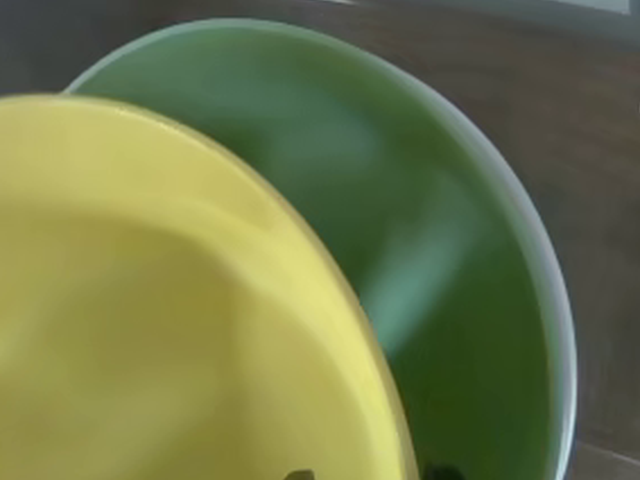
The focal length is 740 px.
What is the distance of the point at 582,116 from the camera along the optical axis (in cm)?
16.4

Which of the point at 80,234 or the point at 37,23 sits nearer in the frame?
the point at 80,234

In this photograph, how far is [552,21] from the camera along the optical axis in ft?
0.530

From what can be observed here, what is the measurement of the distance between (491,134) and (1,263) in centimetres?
10.9

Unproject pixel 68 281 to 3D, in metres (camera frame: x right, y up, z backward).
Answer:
(-0.043, -0.007, -0.127)

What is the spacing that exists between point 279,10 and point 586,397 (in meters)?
0.124

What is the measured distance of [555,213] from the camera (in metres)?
0.167

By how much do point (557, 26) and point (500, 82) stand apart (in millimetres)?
18

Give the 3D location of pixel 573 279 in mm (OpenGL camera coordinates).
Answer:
(58, -9, -165)

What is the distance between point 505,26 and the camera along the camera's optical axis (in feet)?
0.560

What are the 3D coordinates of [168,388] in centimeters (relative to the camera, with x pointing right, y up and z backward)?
(-2.5, -2.5, -12.6)

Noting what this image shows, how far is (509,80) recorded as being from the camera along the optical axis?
171mm

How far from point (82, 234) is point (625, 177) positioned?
0.375ft

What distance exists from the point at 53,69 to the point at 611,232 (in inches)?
5.49

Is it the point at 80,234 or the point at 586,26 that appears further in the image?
the point at 586,26

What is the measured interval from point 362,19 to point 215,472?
0.382 ft

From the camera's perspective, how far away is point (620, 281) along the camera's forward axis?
0.528 feet

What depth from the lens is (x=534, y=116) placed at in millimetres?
168

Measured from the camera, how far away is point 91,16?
7.38 inches

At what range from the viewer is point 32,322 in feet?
0.427
